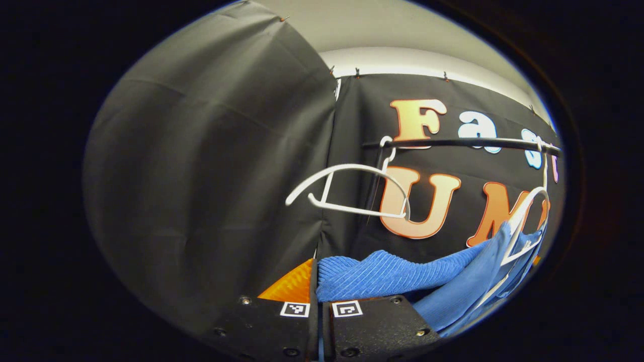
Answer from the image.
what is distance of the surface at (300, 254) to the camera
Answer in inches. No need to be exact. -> ~25in
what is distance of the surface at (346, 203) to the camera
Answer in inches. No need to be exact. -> ~29in
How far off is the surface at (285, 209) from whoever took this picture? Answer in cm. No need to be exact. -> ~57cm
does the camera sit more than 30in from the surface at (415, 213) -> No
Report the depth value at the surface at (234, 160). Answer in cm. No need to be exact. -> ~37cm
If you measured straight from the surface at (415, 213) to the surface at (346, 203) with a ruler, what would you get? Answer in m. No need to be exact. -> ~0.32m
